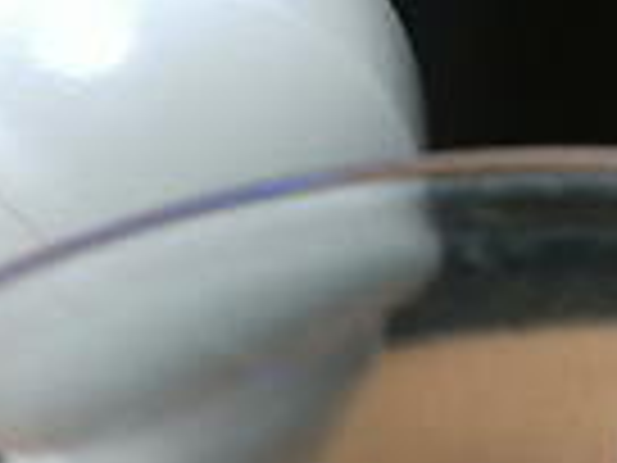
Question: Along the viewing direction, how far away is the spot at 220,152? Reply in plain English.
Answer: Estimated at 26.5 centimeters.

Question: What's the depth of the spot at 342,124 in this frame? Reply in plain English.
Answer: Around 27.7 centimeters.

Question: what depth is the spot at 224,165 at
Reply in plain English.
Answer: 26.5 centimeters, roughly.

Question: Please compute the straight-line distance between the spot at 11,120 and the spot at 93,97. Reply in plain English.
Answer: Roughly 1.5 centimeters.

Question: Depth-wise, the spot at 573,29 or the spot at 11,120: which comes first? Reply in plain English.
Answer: The spot at 11,120.

